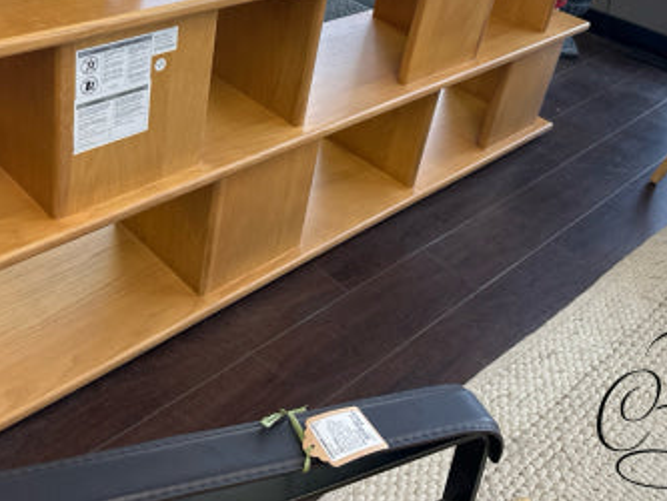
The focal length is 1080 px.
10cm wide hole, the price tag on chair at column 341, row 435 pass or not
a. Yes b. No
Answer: a
